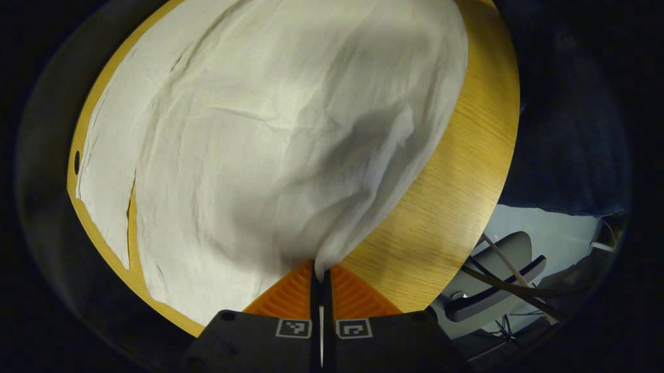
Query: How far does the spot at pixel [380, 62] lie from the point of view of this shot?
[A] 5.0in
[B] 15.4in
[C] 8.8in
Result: [A]
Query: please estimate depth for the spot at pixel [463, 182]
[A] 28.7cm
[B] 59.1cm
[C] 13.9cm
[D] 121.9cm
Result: [C]
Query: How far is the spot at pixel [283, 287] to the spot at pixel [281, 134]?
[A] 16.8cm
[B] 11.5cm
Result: [B]
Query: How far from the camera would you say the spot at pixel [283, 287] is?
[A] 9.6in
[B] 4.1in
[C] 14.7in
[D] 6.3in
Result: [B]
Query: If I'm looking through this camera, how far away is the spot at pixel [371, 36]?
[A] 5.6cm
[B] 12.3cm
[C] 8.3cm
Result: [B]
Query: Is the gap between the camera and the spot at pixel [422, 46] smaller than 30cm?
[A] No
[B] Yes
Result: [B]
